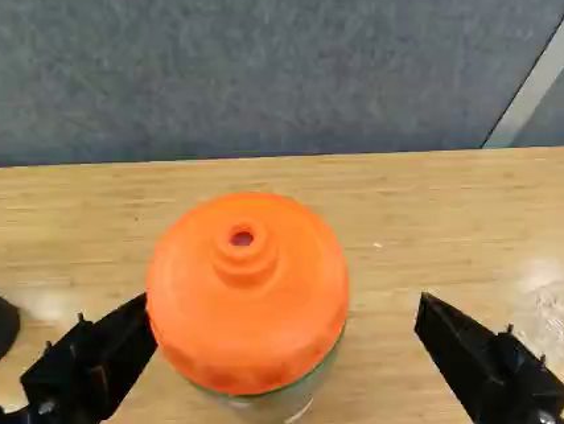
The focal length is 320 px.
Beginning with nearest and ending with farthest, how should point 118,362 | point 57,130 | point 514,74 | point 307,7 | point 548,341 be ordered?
point 118,362
point 548,341
point 307,7
point 514,74
point 57,130

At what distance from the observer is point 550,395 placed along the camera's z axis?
98 mm

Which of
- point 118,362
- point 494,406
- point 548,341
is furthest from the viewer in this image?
point 548,341

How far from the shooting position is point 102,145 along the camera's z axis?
0.433 metres

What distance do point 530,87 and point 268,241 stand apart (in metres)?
0.467

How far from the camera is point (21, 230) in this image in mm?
358

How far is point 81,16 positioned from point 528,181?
543 millimetres

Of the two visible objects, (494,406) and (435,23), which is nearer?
(494,406)

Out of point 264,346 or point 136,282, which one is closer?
point 264,346

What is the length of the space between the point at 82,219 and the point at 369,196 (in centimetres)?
33.8

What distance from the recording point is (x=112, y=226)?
0.360m

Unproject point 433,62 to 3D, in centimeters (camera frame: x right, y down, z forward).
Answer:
(17.6, -17.3, 36.4)

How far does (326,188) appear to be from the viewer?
0.393 m

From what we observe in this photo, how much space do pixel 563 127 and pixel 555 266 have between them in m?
0.253

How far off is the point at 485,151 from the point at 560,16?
164mm

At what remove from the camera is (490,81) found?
38.5cm

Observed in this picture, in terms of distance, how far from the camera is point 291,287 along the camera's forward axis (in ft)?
0.304

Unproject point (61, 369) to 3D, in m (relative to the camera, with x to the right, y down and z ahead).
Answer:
(-0.077, 0.055, 0.108)

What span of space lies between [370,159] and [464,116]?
14.2cm

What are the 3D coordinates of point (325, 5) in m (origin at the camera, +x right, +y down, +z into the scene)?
(0.043, -0.202, 0.315)

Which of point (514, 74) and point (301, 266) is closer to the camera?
point (301, 266)

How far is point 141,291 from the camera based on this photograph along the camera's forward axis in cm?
31.2

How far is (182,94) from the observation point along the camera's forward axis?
1.250 ft
